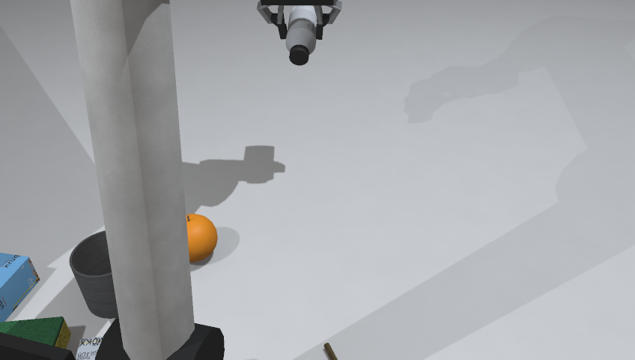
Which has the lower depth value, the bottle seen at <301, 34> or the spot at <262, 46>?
The bottle seen at <301, 34>.
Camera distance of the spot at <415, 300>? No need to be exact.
Approx. 71 centimetres.
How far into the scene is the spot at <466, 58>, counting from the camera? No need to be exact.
Approx. 138 centimetres.
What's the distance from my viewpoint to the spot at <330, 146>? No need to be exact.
Approx. 104 centimetres.
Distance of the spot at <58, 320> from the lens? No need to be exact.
Approx. 65 centimetres.
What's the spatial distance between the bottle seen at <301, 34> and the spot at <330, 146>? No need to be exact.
Approx. 31 centimetres.
